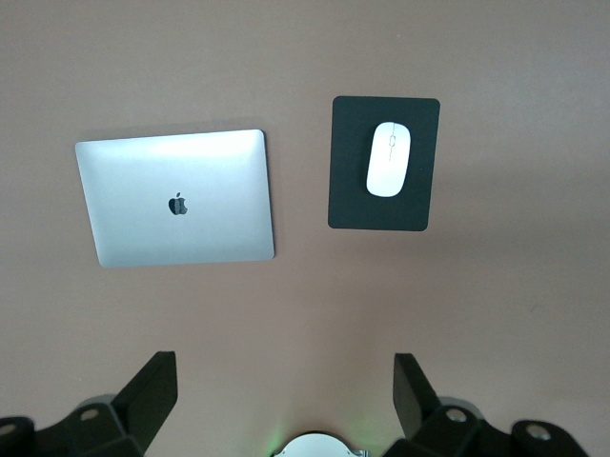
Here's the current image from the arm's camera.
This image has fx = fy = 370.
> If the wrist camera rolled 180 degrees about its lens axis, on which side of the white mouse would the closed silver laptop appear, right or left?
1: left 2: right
2
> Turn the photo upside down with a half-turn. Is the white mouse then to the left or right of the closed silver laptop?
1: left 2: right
1
